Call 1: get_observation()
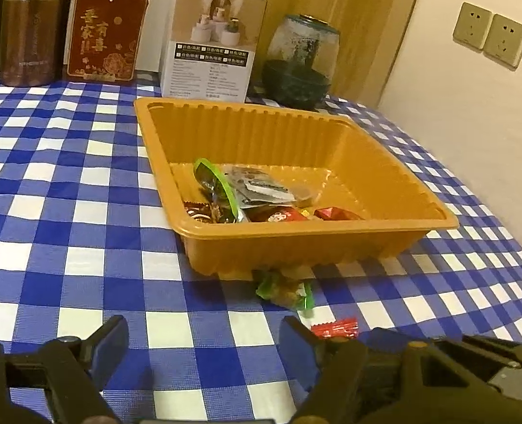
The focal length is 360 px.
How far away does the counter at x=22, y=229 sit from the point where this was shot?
about 22.9 centimeters
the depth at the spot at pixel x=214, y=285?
about 25.1 centimeters
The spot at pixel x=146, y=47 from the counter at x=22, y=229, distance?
about 48.0 centimeters
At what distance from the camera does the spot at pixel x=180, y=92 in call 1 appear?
about 52.4 centimeters
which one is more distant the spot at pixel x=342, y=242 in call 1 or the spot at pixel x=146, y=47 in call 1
the spot at pixel x=146, y=47 in call 1
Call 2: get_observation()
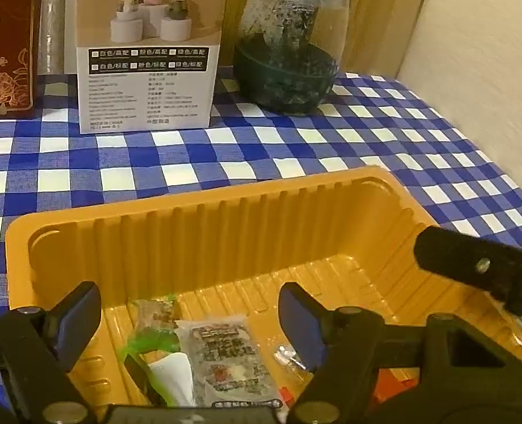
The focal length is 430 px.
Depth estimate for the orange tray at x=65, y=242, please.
about 22.4 centimeters
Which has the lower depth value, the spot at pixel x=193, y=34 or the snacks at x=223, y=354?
the snacks at x=223, y=354
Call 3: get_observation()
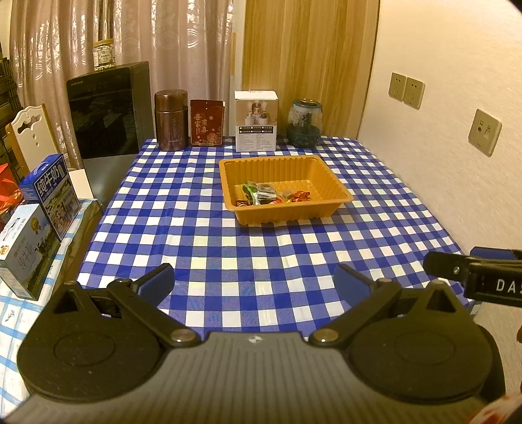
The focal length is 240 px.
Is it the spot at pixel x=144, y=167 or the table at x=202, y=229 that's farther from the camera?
the spot at pixel x=144, y=167
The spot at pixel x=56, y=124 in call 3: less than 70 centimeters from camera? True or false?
false
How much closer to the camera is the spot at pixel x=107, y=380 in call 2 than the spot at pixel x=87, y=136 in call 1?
14.3 centimeters
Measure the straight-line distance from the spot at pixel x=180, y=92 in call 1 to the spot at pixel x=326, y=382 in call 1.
about 51.9 centimeters
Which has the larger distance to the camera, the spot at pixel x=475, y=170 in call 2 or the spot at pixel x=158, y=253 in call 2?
the spot at pixel x=475, y=170 in call 2
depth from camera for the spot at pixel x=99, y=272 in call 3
about 37.0 centimeters
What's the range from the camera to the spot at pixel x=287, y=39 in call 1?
about 56.9 centimeters
